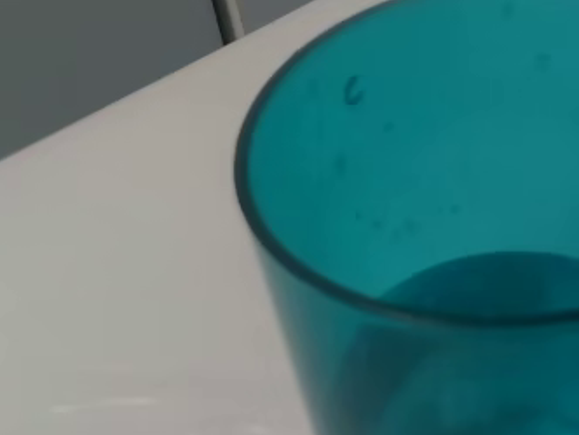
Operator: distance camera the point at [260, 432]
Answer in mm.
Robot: 208 mm
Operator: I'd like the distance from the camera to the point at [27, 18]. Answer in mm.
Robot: 437 mm
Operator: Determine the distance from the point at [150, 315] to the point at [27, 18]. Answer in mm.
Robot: 238 mm
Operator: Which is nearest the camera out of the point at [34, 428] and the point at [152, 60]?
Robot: the point at [34, 428]
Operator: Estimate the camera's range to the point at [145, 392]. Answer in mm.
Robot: 220 mm
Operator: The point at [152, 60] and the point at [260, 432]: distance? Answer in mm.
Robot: 297 mm
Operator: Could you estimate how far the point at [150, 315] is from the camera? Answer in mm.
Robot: 236 mm
